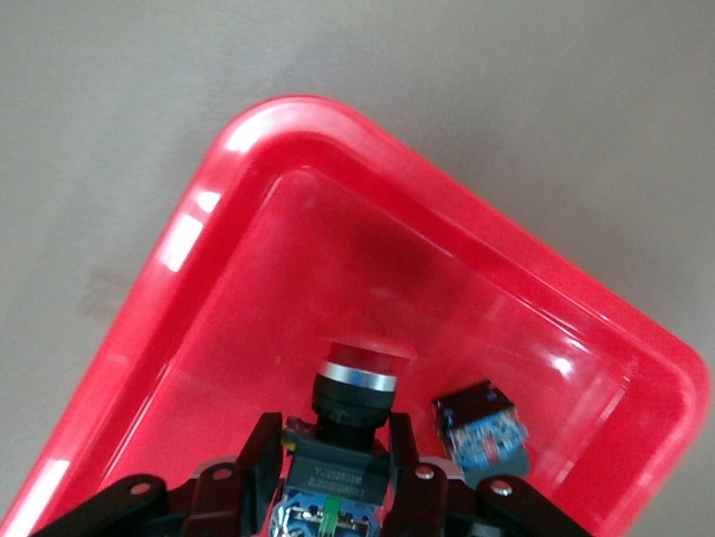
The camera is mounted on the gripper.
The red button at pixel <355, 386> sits 14.5 cm from the camera.
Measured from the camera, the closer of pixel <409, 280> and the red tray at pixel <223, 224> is the red tray at pixel <223, 224>.
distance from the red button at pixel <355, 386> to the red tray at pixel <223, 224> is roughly 7.9 cm
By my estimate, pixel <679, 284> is 23.1 cm from the camera.
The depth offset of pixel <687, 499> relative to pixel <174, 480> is 6.4 cm.
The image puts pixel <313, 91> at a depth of 17.8 cm.
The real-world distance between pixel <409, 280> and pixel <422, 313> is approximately 1.8 cm.
